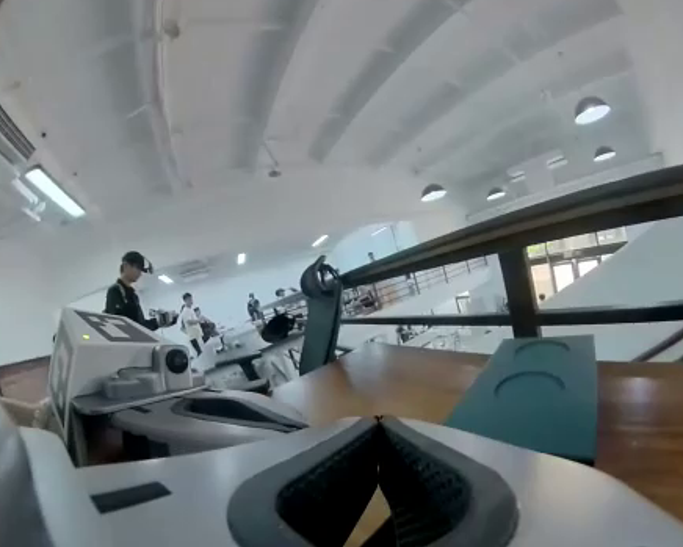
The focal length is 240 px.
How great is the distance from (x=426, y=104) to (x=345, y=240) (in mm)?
2917

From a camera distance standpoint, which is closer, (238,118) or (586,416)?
(586,416)

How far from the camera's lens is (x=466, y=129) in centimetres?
393.4

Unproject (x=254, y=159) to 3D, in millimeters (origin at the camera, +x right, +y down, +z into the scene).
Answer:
(-1474, -1911, 3820)

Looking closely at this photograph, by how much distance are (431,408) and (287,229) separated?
410.0 cm

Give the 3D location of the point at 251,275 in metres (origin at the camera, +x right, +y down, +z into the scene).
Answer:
(-1.627, 0.011, 4.268)

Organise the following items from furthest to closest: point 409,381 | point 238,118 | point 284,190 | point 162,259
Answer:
point 284,190, point 162,259, point 238,118, point 409,381

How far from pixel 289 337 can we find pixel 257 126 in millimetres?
3170

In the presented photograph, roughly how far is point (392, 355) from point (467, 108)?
4.62 meters

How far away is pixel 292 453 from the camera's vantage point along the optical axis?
0.07 meters

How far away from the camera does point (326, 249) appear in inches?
189.18

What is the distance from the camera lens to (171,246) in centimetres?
347.1

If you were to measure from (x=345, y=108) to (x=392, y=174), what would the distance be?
1.99m

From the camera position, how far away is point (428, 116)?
12.146ft

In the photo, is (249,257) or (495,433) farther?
(249,257)

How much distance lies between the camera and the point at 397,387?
44.1cm

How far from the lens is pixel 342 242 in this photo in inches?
192.81

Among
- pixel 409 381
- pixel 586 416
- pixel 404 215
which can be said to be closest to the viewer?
pixel 586 416

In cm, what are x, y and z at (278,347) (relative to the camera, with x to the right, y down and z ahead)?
(-38.6, 43.1, 137.5)

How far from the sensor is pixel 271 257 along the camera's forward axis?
4.40 metres

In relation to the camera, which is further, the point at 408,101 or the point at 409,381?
the point at 408,101

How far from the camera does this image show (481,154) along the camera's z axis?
453.3 cm

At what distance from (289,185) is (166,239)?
2.20 meters
